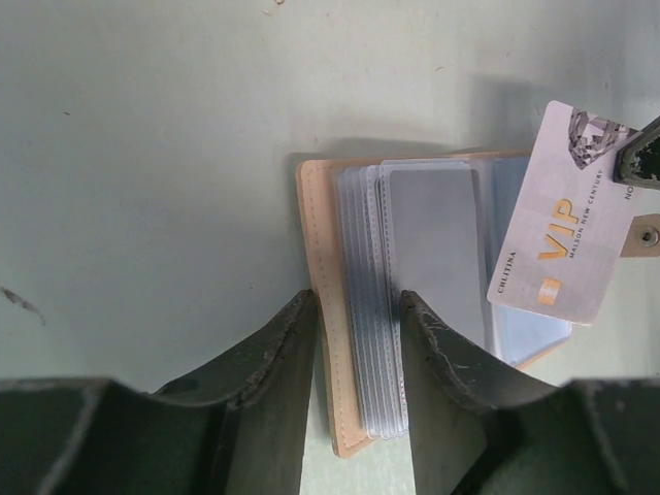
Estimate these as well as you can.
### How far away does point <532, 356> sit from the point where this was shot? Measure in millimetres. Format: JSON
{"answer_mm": 202}

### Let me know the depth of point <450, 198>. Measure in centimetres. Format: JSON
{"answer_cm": 16.4}

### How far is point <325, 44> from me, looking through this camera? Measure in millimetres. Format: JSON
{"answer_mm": 156}

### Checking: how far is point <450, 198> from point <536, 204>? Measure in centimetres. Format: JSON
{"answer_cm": 4.2}

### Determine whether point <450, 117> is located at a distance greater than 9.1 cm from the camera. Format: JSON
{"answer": true}

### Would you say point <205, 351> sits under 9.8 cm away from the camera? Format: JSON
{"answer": false}

